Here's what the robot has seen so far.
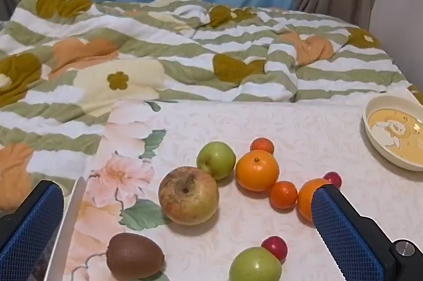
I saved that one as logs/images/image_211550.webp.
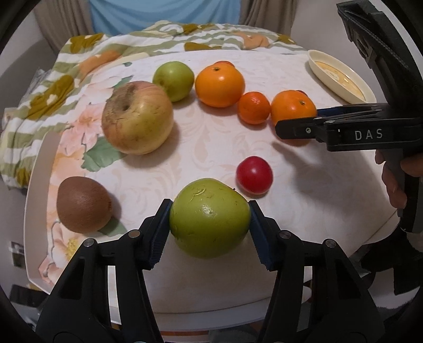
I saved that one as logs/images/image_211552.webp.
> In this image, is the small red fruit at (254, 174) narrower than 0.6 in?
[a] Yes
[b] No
[b] No
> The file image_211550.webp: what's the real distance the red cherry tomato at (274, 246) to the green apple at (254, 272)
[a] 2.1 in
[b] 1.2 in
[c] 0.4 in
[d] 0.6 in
[a] 2.1 in
